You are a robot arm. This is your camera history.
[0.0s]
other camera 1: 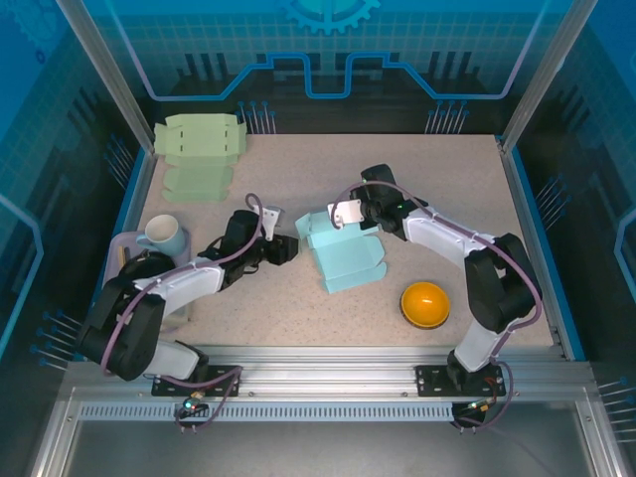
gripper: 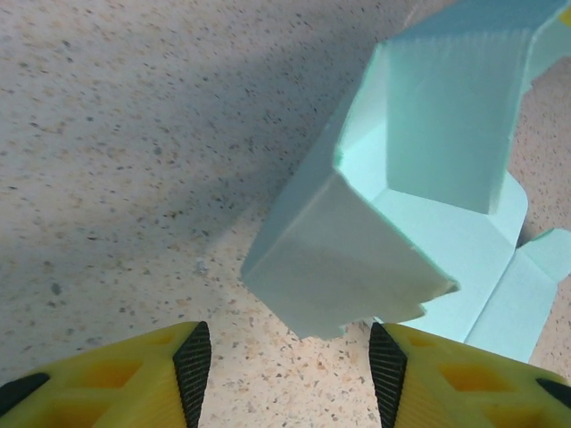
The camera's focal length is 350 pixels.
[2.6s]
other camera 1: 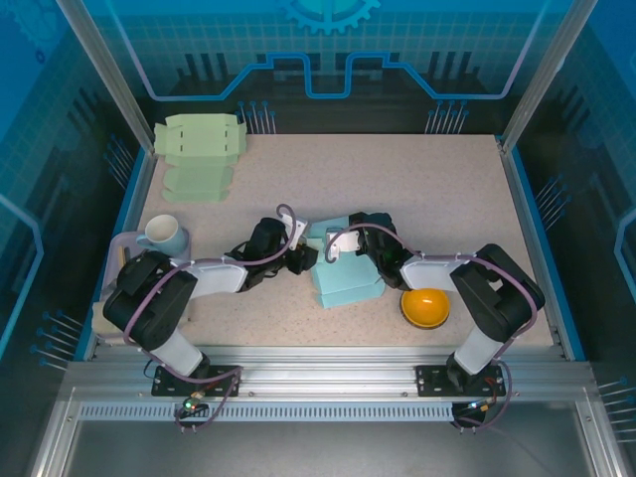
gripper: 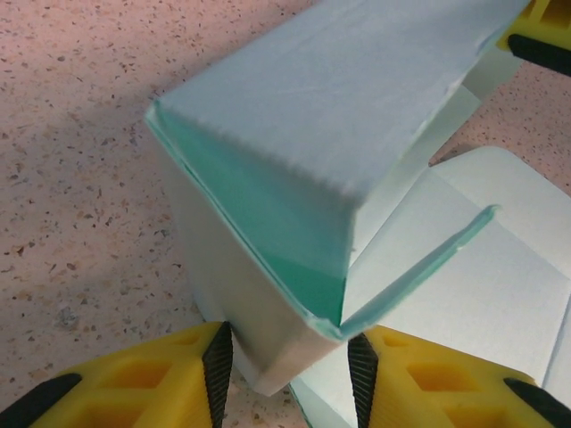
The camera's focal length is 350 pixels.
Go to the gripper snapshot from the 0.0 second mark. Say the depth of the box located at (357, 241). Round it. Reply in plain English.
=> The distance between the lens and the box located at (357, 241) is 3 in.
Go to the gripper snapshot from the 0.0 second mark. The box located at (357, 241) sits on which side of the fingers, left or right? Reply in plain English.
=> For alignment with the box located at (357, 241), the direction of travel is right.
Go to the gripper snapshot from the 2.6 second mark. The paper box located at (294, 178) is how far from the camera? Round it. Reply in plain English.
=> The paper box located at (294, 178) has a depth from the camera of 2 in.
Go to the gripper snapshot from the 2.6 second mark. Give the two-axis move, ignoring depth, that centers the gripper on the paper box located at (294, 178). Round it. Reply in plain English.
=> Lining up the fingers on the paper box located at (294, 178) means moving them 0 in to the right and 2 in up.
